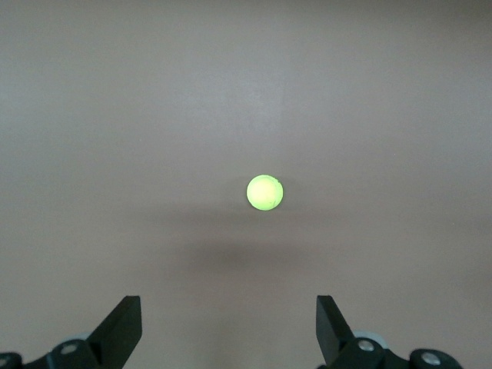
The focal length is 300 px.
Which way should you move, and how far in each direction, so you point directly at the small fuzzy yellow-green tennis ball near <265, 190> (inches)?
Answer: right by 1.6; up by 1.0
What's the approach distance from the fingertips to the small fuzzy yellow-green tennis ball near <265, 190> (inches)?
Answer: 14.6
